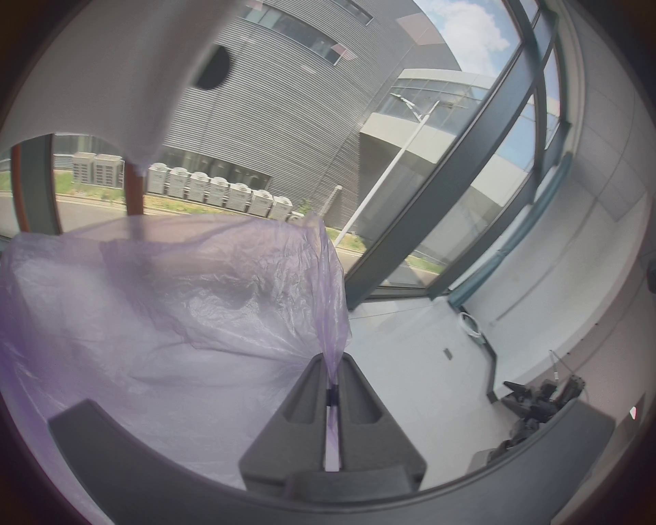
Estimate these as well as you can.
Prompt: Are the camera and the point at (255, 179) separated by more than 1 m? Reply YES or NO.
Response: NO

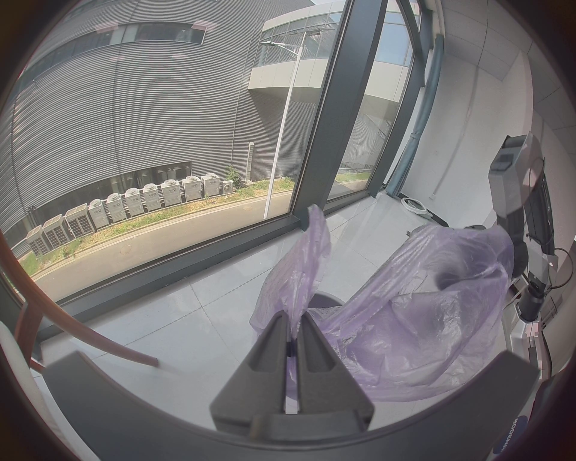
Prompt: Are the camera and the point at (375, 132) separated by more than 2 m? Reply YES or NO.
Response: NO

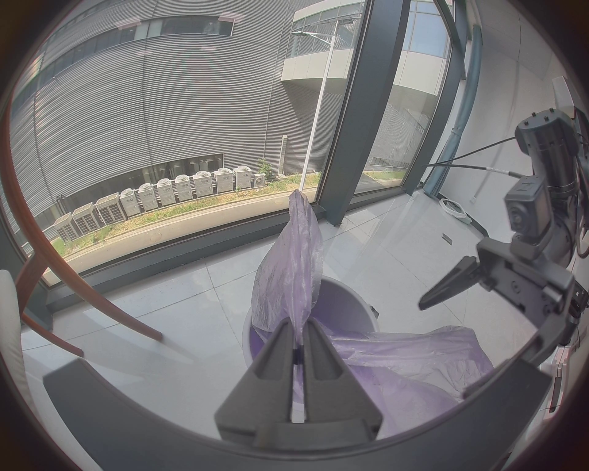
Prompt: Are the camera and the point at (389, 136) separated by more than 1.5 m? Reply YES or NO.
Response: NO

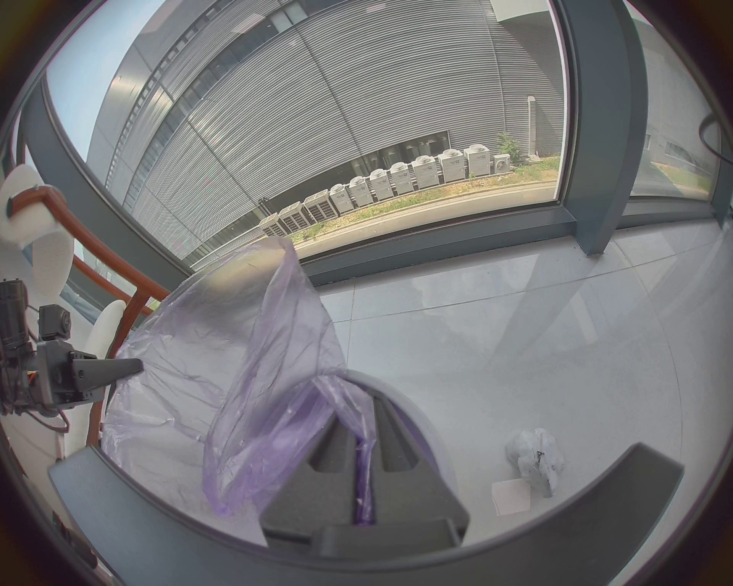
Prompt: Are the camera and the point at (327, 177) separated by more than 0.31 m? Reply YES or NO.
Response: YES

